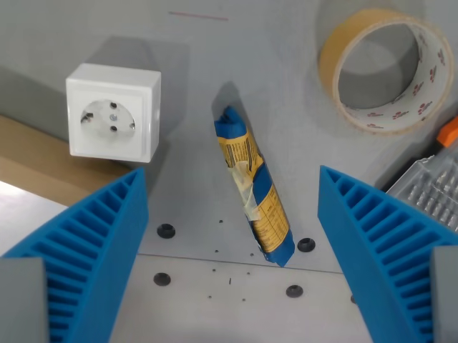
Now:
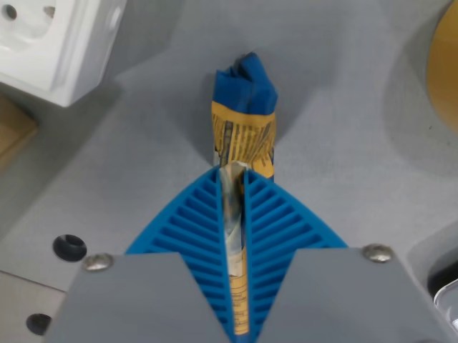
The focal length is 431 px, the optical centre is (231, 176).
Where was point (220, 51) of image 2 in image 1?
[212, 110]
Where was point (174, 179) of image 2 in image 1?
[209, 179]
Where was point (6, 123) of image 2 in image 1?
[121, 175]
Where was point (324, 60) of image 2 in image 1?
[267, 98]
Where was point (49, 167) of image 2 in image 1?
[144, 191]
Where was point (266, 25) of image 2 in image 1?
[231, 91]
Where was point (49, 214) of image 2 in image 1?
[150, 215]
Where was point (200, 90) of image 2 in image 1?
[208, 131]
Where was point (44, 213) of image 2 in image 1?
[148, 216]
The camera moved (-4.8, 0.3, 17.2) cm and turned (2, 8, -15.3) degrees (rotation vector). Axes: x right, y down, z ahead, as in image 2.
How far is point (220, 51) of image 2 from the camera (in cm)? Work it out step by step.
In image 1: (212, 110)
Lens distortion: small
Without the rotation = (212, 110) rotated by (-2, -8, 15.3) degrees = (168, 114)
Parallax in y = 114 - 51 = 63 px
Pixels from centre = 114 - 176 = -62 px
Depth = (focal length · move down - pixels from centre · move ahead) / parallax = (431 · 0.3 - (-62) · 17.2) / 63 = (129.3 - (-1066.4)) / 63 = 1195.7 / 63 = 19.0 cm
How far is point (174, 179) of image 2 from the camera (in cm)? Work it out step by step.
In image 1: (209, 179)
Lens distortion: small
Without the rotation = (209, 179) rotated by (-2, -8, 15.3) degrees = (146, 180)
Parallax in x = 146 - 174 = -28 px
Pixels from centre = 146 - 231 = -85 px
Depth = (focal length · move right - pixels from centre · move ahead) / parallax = (431 · (-4.8) - (-85) · 17.2) / (-28) = (-2068.8 - (-1462)) / (-28) = -606.8 / (-28) = 21.7 cm
